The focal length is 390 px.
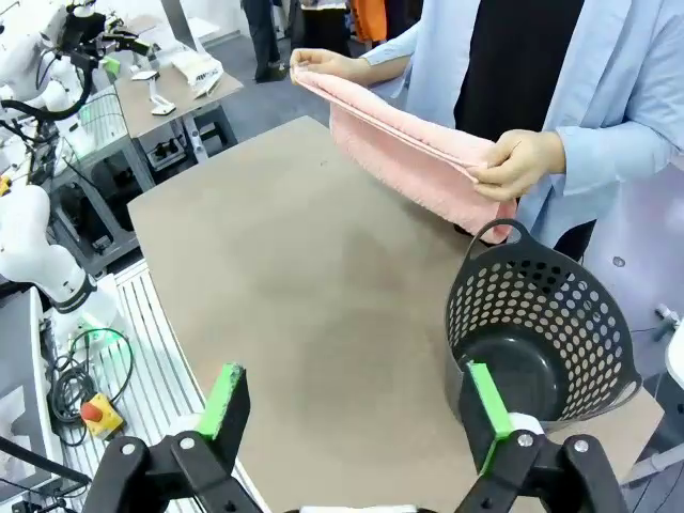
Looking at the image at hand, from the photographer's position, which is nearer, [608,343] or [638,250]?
[608,343]

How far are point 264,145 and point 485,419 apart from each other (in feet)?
3.404

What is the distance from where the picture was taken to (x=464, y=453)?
498mm

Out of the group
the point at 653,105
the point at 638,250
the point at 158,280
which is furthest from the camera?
the point at 638,250

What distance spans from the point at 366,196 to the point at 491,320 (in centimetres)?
41.6

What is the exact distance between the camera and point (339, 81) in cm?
56.8

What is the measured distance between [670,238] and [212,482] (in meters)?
2.613

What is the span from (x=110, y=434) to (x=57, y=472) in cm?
20.4

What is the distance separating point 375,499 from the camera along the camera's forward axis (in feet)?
1.547

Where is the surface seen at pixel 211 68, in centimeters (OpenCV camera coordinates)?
(-75.8, -110.5, 189.3)

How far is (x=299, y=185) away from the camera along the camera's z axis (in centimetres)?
90.7

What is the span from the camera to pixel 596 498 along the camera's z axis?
65 mm

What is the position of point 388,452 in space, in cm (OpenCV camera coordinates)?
(6.3, 27.4, 51.4)

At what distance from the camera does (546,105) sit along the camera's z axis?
20.21 inches

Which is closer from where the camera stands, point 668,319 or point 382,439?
point 382,439

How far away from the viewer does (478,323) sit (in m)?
0.576

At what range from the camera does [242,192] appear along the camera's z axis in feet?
2.997

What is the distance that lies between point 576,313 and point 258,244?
61.5cm

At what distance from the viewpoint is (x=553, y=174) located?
18.37 inches

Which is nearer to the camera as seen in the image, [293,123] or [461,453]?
[461,453]

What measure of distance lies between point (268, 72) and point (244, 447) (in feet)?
12.244

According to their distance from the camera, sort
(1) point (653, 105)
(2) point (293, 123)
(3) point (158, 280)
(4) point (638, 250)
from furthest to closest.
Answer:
(4) point (638, 250), (2) point (293, 123), (3) point (158, 280), (1) point (653, 105)

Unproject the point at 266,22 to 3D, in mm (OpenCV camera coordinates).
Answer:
(-745, -2289, 3101)
